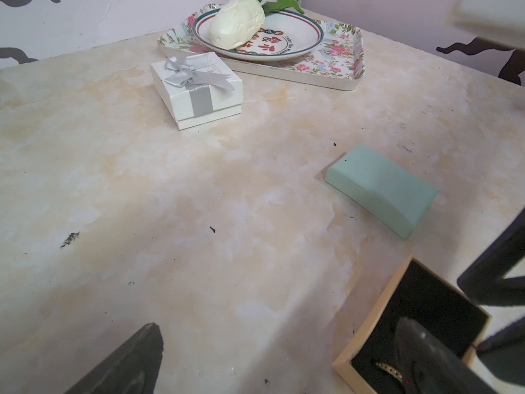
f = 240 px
Robot, how far forward along the tool axis is the box at pixel (197, 104) from your fingertips? Report lengths in cm. around 19.3 cm
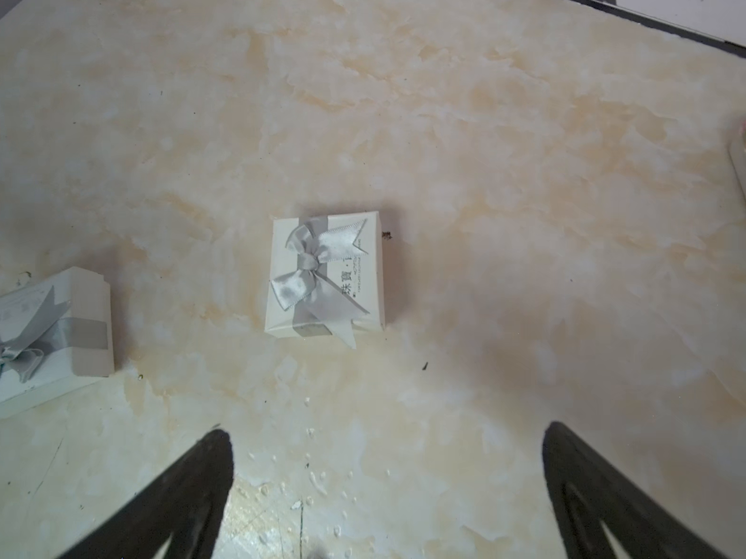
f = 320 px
Robot, how far forward along the tool axis is the silver ribbon bow at pixel (305, 285) from your fingertips? Report lengths in cm. around 12.0 cm
